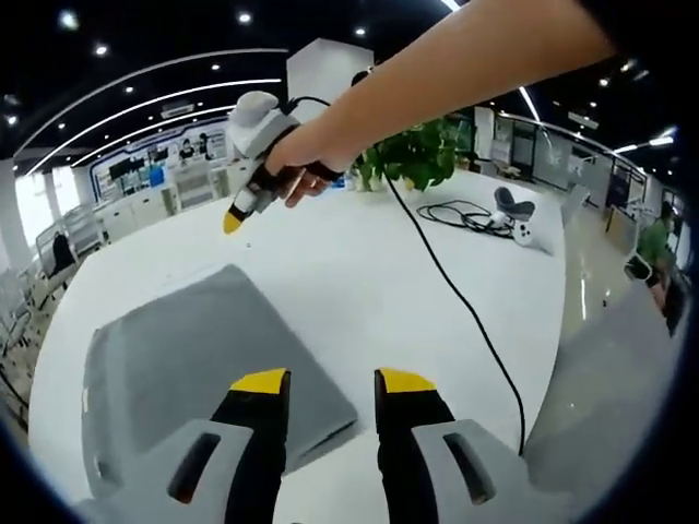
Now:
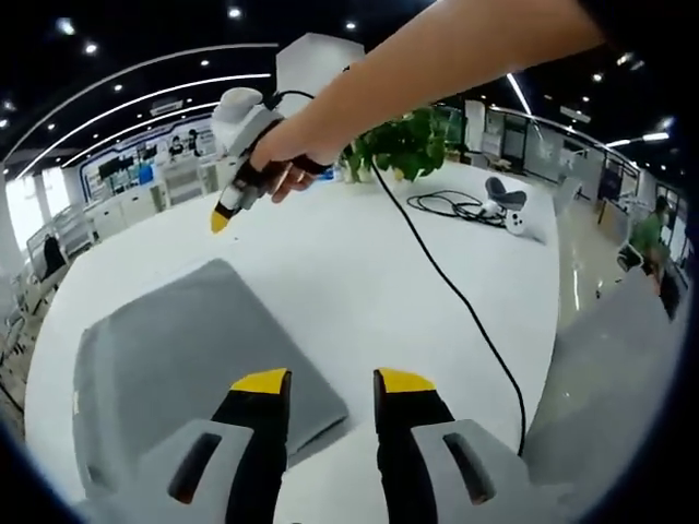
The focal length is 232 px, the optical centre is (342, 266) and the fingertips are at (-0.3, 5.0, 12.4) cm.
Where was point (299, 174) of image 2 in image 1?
[313, 179]
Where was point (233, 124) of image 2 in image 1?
[248, 128]
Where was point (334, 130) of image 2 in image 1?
[349, 137]
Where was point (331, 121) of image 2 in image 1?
[346, 129]
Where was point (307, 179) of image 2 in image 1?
[320, 185]
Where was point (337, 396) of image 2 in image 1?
[347, 401]
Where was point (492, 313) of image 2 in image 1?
[497, 324]
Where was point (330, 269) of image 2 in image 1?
[342, 276]
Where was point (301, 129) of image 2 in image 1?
[317, 135]
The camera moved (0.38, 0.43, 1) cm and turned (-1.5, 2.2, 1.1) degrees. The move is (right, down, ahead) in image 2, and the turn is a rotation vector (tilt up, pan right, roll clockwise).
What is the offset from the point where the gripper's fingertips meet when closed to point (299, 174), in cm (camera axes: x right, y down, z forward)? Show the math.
Match in image 1: (313, 179)
Lens distortion: small
Without the rotation = (313, 179) rotated by (1.5, -2.2, -1.1) degrees = (302, 172)
Shift in x = 302 − 299 = 3 px, too small to triangulate
Depth by eye ≈ 28.7 cm
Right of the camera ≈ -5.7 cm
Down from the camera ≈ -12.3 cm
Offset = (right, down, depth) − fingertips = (-5.7, -12.3, 28.7) − (-0.3, 5.0, 12.4) = (-5.4, -17.3, 16.3) cm
Between the fingers? no
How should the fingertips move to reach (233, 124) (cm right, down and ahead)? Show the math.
Match in image 1: (248, 128)
Lens distortion: too large to triangulate
Depth by eye ≈ 21.1 cm
Right of the camera ≈ -12.8 cm
Down from the camera ≈ -16.6 cm
Offset = (right, down, depth) − fingertips = (-12.8, -16.6, 21.1) − (-0.3, 5.0, 12.4) = (-12.5, -21.6, 8.7) cm
Between the fingers? no
